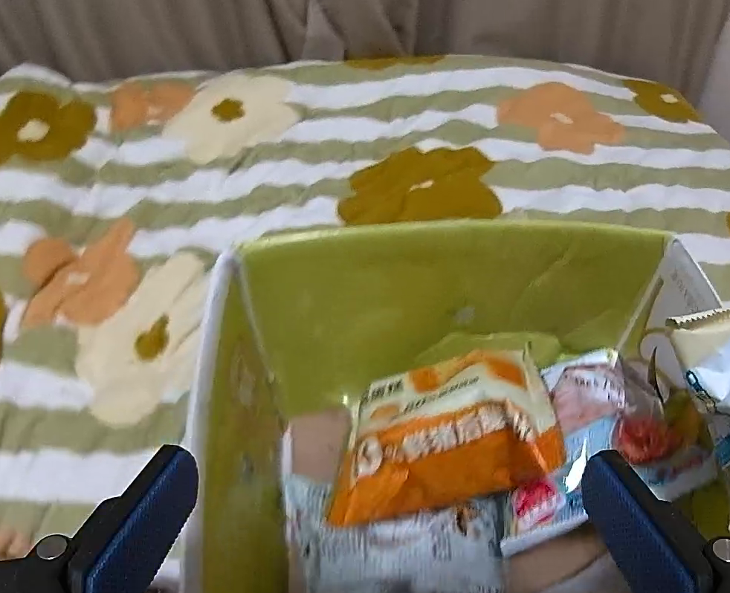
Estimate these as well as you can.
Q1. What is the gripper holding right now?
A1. The gripper doesn't appear to be holding anything, as its fingers are wide apart.

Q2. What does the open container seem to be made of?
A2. It seems to be made of cardboard.

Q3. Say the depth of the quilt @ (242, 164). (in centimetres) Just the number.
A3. 82.4

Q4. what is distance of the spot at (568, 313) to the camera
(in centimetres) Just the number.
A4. 26.8

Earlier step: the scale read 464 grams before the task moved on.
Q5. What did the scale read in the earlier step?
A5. The scale read 464 grams.

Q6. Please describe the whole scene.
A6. An open box with a green inside holds several shiny, colorful packets, including an orange one on top. Behind it is a cloth with green and white stripes and large flowers, with brownish fabric hanging at the back. Two dark gripper fingers reach in from the bottom corners.

